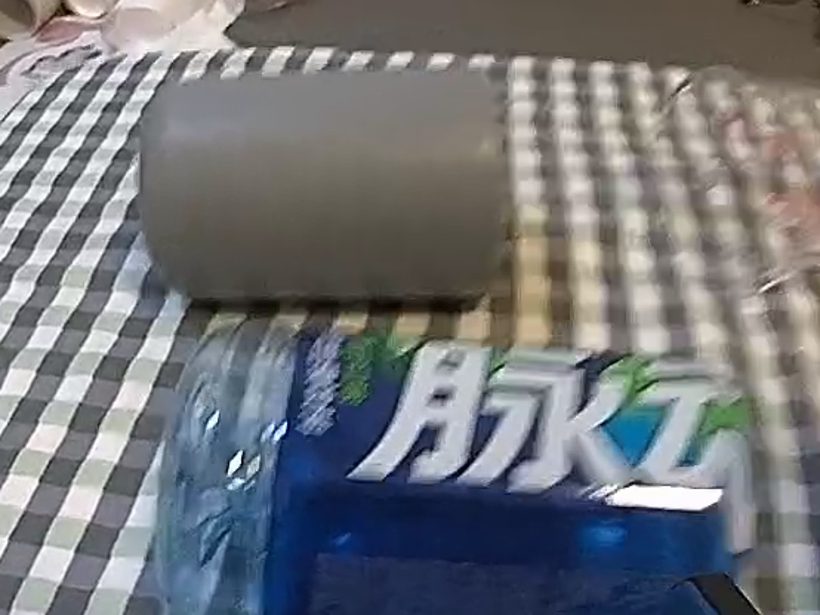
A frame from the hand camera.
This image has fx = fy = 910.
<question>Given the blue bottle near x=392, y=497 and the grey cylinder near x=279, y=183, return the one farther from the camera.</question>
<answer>The farther one is the grey cylinder.</answer>
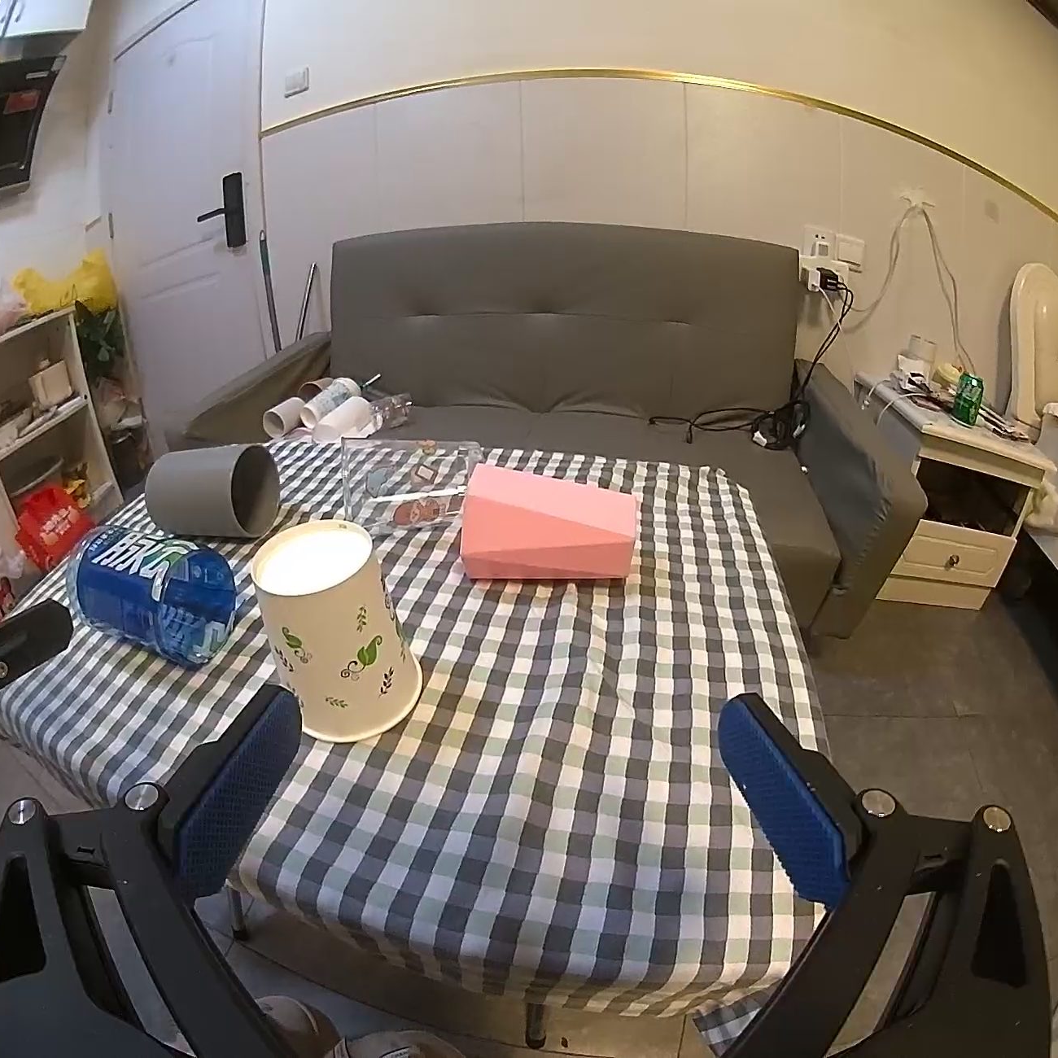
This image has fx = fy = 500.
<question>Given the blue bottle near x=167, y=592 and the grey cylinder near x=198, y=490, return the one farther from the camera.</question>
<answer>The farther one is the grey cylinder.</answer>
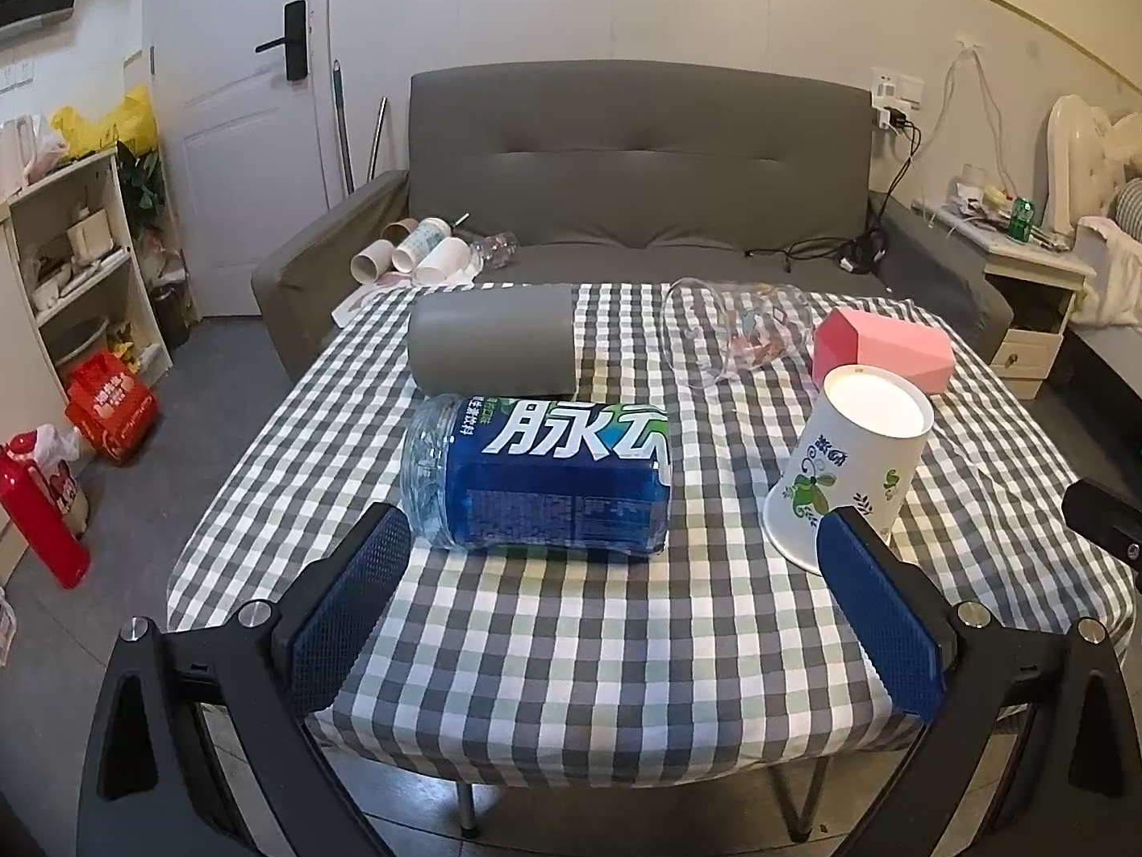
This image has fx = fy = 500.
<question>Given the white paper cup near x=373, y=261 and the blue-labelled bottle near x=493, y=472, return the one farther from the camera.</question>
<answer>The farther one is the white paper cup.</answer>
